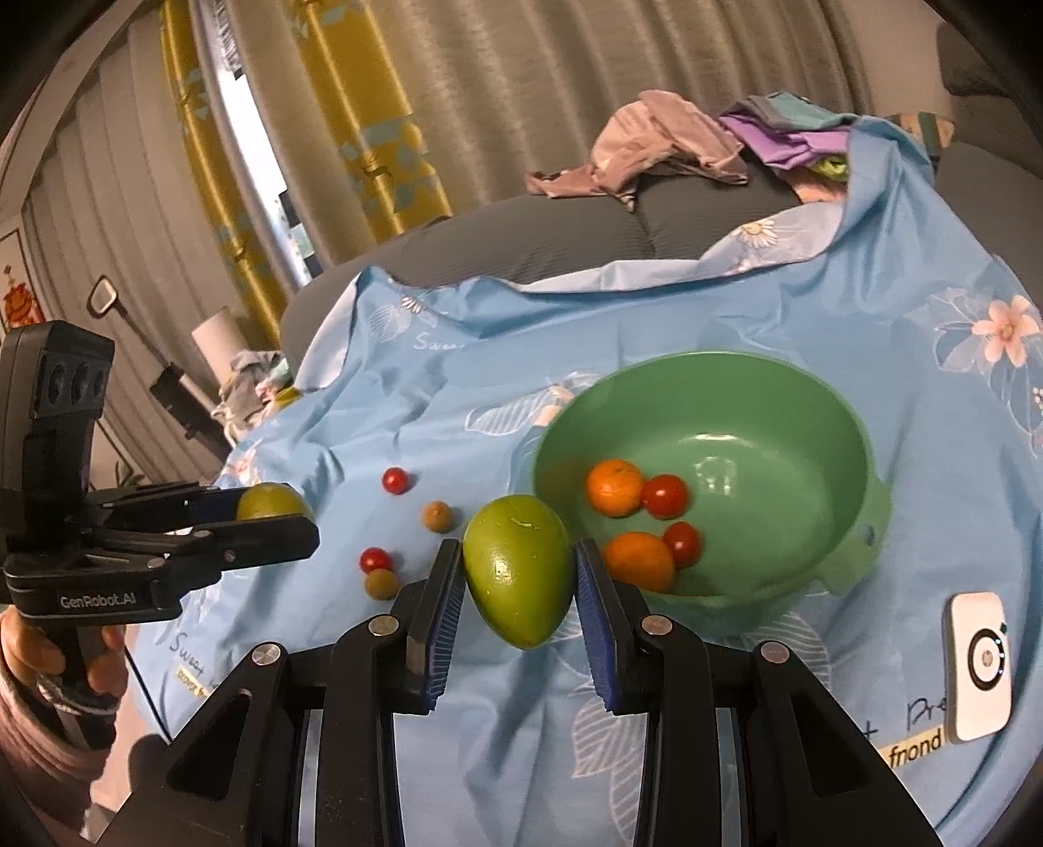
Is the smooth green egg-shaped fruit at x=519, y=565's width under 6 cm?

yes

Which of the smooth green egg-shaped fruit at x=519, y=565 or the green bowl is the shorter distance from the camera?

the smooth green egg-shaped fruit

Please report the distance between the lens and the pale blue flowered cloth.

approx. 38.8 cm

Need depth of the red tomato at x=664, y=495 from the camera.

approx. 25.3 cm

Let me check the distance from the smooth green egg-shaped fruit at x=519, y=565 to the green bowl at x=773, y=457.

approx. 24.1 cm

Any idea how far the pale blue flowered cloth at x=831, y=310 is from the red tomato at x=664, y=495?

approx. 40.1 cm

